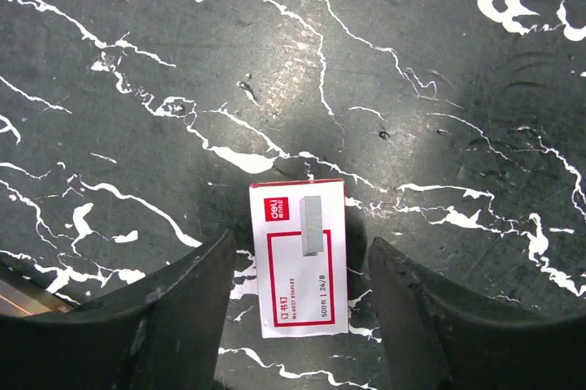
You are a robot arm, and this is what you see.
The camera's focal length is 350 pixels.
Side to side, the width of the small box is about 1.5 inches.
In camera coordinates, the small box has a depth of 5.9 inches.
